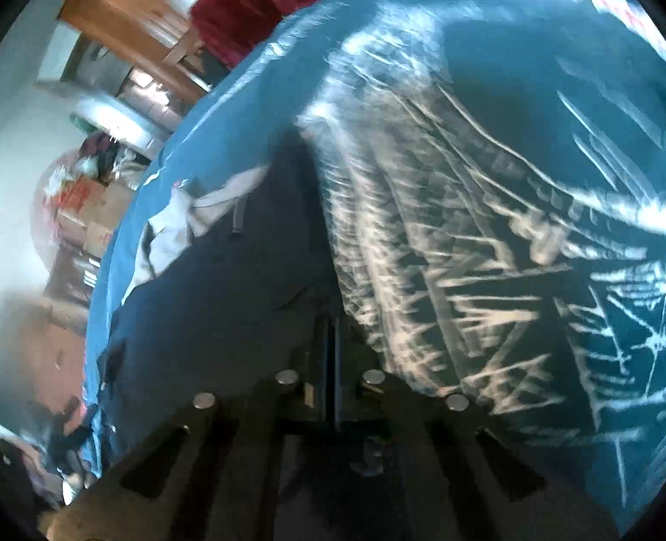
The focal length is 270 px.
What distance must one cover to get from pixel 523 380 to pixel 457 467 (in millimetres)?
40

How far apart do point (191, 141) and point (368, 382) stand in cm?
70.1

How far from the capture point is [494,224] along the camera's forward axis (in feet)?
0.296

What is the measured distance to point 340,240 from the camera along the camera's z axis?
15.3 cm

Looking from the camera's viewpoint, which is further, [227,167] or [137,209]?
[137,209]

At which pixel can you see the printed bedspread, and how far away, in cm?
(487, 244), 9.1 cm

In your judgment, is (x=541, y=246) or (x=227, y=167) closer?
(x=541, y=246)

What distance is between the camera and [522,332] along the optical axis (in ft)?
0.240

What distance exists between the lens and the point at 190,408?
2.54 inches

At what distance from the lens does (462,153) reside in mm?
106

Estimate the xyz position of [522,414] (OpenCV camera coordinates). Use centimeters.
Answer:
(6.4, 4.9, 6.2)

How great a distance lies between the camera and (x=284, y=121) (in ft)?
0.800

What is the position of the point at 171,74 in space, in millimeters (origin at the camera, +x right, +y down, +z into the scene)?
(-1122, -1343, 1189)

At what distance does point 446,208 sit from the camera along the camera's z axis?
108 mm

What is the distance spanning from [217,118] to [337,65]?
15.32 inches

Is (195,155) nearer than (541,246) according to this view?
No

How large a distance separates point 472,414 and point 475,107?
0.138 m

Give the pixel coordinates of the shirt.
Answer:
[215,297]

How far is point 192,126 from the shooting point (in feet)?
2.172
